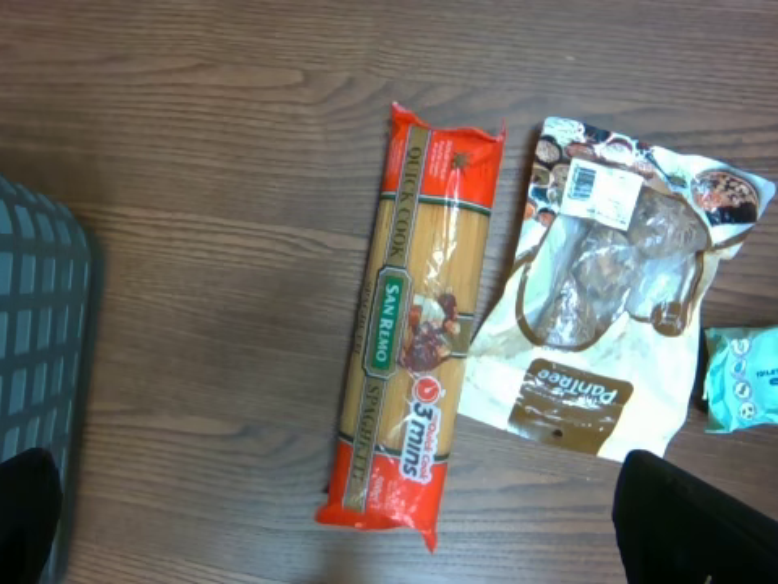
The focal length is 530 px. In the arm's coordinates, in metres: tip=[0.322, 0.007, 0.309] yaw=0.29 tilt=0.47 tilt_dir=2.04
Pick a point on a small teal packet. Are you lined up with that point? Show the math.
Small teal packet: at (775, 378)
Where the gripper would land: (364, 341)
Offset right in the image ≈ 0.279 m
Offset up in the image ≈ -0.022 m
Image right, in the arm's axes = (cos(yaw), sin(yaw)) = (cos(0.29), sin(0.29)) = (0.958, 0.286)
Image up, in the arm's axes = (-sin(yaw), cos(yaw)) = (-0.286, 0.958)
Move = offset right × image right + offset up × image up = 0.279 × (0.958, 0.286) + (-0.022) × (-0.286, 0.958) = (0.274, 0.059) m
Goal = tip + move = (0.322, 0.007) + (0.274, 0.059) = (0.596, 0.066) m
Length of the move = √(0.274² + 0.059²) = 0.280 m
Lined up (within 0.02 m)? 0.280 ≥ 0.02, so no
